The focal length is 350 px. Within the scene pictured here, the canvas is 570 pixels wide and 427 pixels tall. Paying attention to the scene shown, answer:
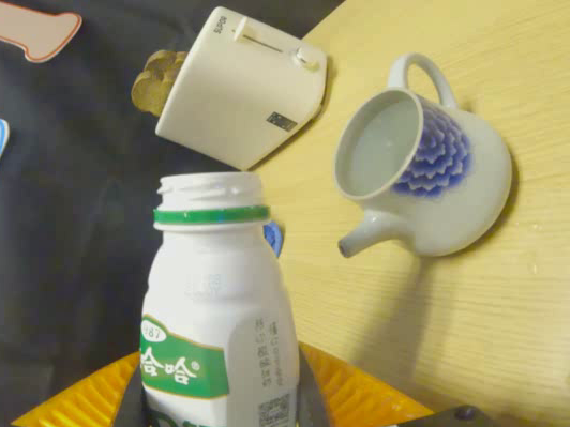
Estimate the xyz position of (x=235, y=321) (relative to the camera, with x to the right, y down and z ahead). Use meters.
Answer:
(-0.014, 0.036, 0.097)

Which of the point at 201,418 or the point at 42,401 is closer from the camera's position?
the point at 201,418

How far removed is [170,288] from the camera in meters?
0.099

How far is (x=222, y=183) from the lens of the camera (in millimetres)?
102

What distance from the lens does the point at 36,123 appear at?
1.393 ft

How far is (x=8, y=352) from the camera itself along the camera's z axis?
0.369 meters

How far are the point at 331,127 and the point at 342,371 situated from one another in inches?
12.73

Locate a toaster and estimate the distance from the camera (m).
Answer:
(237,88), 0.377 m

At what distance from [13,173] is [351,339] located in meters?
0.510

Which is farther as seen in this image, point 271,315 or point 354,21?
point 354,21

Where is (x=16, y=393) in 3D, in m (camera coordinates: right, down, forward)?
(-0.420, 0.355, 0.367)

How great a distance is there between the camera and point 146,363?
10.1cm

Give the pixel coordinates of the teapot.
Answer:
(435,176)

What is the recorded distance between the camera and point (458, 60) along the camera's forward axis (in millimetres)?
230

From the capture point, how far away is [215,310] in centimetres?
9.6

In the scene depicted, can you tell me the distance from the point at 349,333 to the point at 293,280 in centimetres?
11.1

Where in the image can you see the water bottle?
[219, 347]

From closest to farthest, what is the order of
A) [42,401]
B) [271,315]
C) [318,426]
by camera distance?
[318,426]
[271,315]
[42,401]

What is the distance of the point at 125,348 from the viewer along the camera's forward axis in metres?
0.475

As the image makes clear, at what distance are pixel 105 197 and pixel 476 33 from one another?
0.531 m
